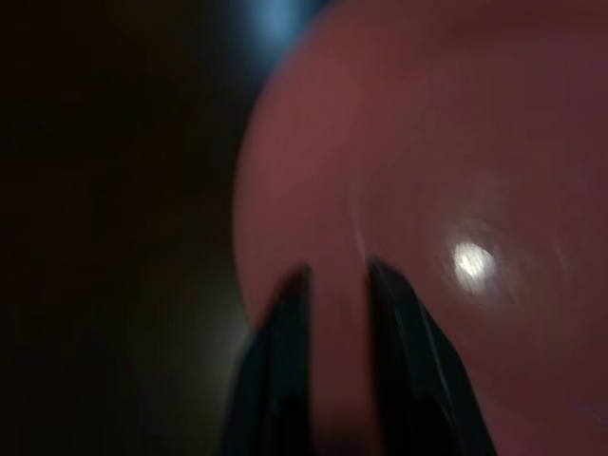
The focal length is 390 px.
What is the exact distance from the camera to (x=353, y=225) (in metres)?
0.122

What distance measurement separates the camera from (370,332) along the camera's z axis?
9.3cm

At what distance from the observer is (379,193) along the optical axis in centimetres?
12.3

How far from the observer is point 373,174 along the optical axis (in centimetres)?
12.5

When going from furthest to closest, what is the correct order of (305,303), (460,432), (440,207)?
1. (440,207)
2. (305,303)
3. (460,432)

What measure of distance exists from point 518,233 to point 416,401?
68 mm

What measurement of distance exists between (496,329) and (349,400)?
0.046 meters

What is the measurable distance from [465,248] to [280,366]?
0.068 metres

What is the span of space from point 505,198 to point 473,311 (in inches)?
1.39

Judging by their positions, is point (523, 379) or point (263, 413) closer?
point (263, 413)

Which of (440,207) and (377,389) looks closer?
(377,389)

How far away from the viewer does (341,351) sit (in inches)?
3.93

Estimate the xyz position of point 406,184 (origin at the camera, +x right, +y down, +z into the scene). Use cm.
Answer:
(3.1, -1.4, 12.3)

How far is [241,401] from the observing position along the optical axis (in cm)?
6.7

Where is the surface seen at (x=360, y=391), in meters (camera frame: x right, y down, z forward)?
(0.013, 0.039, 0.093)

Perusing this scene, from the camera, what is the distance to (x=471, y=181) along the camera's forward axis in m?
0.118

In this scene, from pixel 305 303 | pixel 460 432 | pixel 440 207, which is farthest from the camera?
pixel 440 207

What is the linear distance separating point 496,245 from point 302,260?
0.057 meters

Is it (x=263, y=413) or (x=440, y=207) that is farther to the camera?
(x=440, y=207)

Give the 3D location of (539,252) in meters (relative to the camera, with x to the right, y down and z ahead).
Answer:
(0.066, 0.007, 0.108)

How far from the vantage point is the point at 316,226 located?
4.85 inches

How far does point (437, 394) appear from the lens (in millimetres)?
67

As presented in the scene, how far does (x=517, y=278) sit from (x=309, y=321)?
6.3 centimetres
